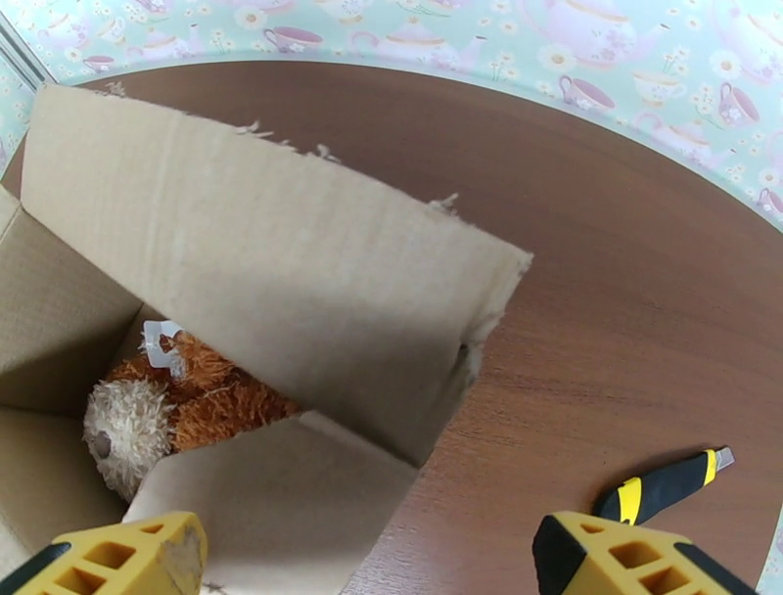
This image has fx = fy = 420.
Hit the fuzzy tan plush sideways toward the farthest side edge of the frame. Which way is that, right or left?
right

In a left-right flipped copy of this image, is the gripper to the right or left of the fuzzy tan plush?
left

